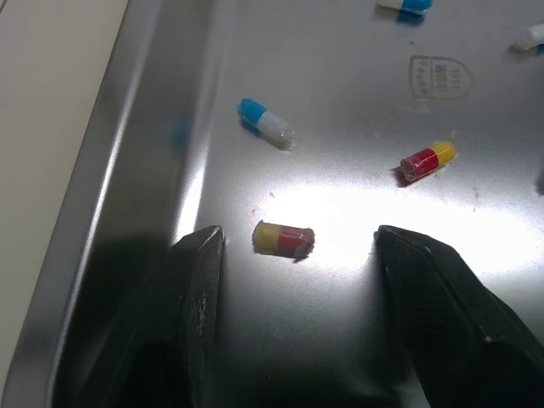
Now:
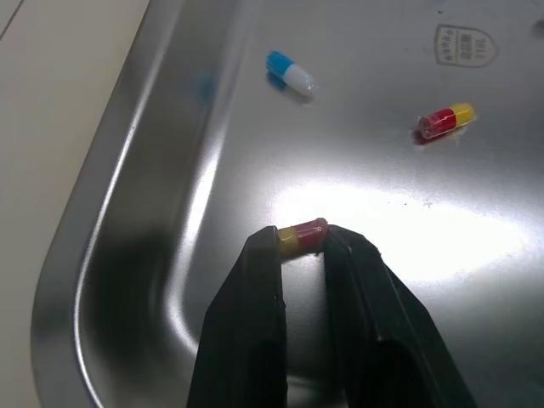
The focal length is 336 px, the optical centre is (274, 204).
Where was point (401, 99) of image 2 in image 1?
[380, 138]
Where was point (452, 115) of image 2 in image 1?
[433, 155]
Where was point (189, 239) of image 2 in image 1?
hidden
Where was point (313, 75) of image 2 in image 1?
[288, 119]
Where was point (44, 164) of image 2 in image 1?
[14, 234]
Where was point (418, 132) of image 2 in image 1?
[401, 173]
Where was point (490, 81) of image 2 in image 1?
[468, 112]
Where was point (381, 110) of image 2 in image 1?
[360, 152]
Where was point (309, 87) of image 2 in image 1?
[285, 135]
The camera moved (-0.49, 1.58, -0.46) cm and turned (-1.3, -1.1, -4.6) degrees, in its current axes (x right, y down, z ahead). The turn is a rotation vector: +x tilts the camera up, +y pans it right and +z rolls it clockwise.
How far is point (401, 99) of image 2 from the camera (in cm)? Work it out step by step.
Same point in image 1: (380, 138)
Lens distortion: small
Without the rotation = (380, 138) rotated by (1.3, 1.1, 4.6) degrees = (393, 139)
Parallax in y = 139 - 99 = 40 px
Pixels from centre = 139 - 204 = -65 px
Depth = (focal length * move down - pixels from centre * move ahead) / parallax = (336 * 1.58 - (-65) * (-0.46)) / 40 = (530.88 - 29.9) / 40 = 500.98 / 40 = 12.5 cm
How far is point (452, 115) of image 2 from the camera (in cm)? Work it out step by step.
Same point in image 1: (433, 155)
Lens distortion: small
Without the rotation = (433, 155) rotated by (1.3, 1.1, 4.6) degrees = (445, 160)
Parallax in y = 160 - 115 = 45 px
Pixels from centre = 160 - 204 = -44 px
Depth = (focal length * move down - pixels from centre * move ahead) / parallax = (336 * 1.58 - (-44) * (-0.46)) / 45 = (530.88 - 20.24) / 45 = 510.64 / 45 = 11.3 cm
